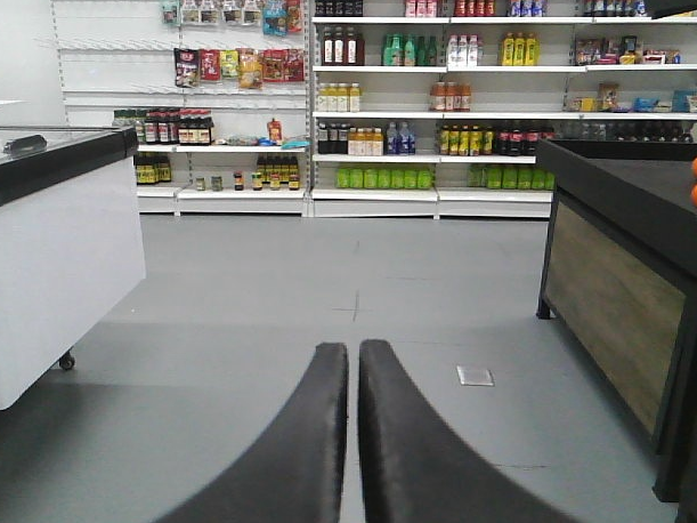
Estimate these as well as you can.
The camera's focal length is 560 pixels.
Give me the depth of point (159,299).
Approximately 2.57 m.
Between point (300,442) and point (61,99), what's closest to the camera?
Point (300,442) is in front.
What's the camera depth reading for point (154,106)?
I'd estimate 4.10 m.
how far away is point (356,10) from the camera in this shot
I'd estimate 3.63 m.
Next, the distance between point (159,299) and point (186,180).
I'd say 1.87 m.
How far is it from point (154,106) over to point (61,99)?
They're about 0.67 m apart.
